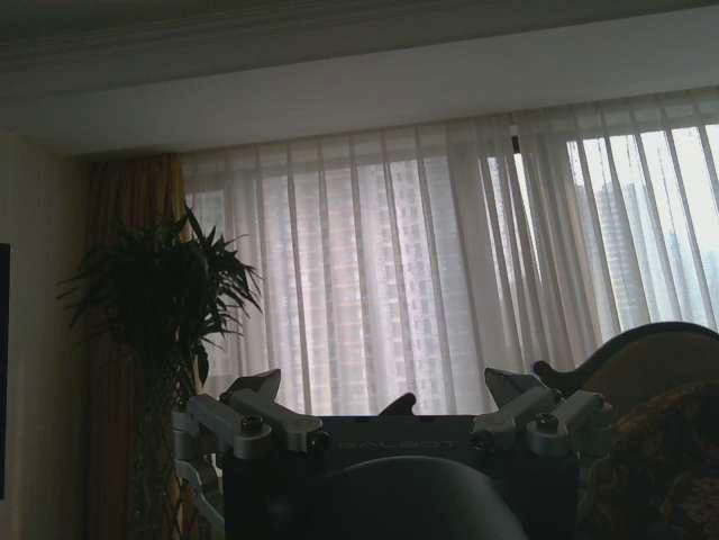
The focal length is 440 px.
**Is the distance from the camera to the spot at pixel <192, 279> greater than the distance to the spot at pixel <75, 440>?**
No.

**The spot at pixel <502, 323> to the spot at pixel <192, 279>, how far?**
About 1.57 m.

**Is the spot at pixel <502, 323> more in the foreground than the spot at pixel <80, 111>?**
No.

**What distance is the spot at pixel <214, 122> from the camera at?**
About 2.14 m.

